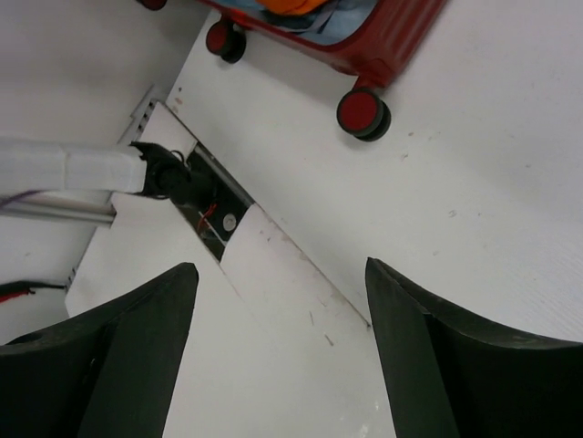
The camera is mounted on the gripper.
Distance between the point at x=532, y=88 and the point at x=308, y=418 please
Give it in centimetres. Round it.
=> Roughly 45 centimetres.
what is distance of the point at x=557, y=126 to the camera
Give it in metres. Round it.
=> Roughly 0.33 metres.
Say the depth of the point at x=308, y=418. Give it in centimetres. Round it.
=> Roughly 46 centimetres.
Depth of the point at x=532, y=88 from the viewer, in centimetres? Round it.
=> Roughly 34 centimetres.
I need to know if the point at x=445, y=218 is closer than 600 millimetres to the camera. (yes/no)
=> Yes.
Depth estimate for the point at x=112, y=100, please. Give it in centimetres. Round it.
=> Roughly 77 centimetres.
